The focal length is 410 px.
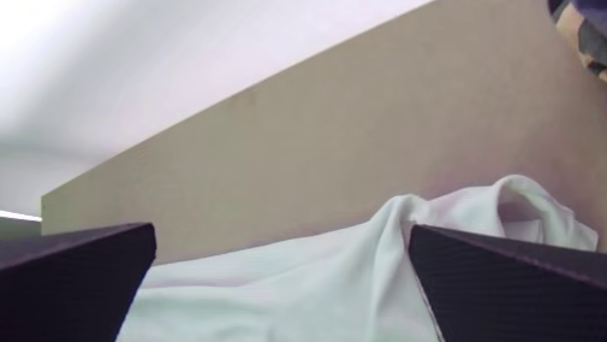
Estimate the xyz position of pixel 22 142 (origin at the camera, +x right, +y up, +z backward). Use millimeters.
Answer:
(-462, 36, -565)

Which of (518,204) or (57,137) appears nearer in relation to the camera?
(518,204)

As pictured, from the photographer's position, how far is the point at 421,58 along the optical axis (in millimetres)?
301

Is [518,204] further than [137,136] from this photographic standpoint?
No

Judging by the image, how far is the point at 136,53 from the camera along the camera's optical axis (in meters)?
0.413

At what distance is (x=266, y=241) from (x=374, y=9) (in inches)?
8.96

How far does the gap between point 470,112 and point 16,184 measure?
0.876m

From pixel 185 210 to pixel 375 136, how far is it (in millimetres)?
234

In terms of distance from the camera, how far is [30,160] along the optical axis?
0.639 m

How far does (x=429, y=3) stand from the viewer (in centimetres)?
30.0

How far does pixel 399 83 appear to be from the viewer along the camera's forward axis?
12.21 inches

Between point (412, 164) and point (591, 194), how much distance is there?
0.133 meters

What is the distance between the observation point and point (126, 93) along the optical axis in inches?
19.12

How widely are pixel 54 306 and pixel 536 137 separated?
0.275 meters

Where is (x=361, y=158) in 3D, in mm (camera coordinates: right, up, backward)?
(45, 10, -324)

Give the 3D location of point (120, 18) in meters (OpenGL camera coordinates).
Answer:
(-0.179, 0.147, -0.356)

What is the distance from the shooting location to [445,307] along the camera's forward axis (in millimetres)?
93

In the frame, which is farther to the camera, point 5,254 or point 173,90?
point 173,90

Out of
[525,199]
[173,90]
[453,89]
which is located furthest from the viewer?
[173,90]

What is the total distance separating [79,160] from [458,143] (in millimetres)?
641

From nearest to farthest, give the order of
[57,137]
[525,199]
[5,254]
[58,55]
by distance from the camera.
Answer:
[5,254] → [525,199] → [58,55] → [57,137]

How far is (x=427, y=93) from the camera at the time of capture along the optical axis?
0.971 ft

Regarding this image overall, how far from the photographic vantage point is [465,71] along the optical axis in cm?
27.9
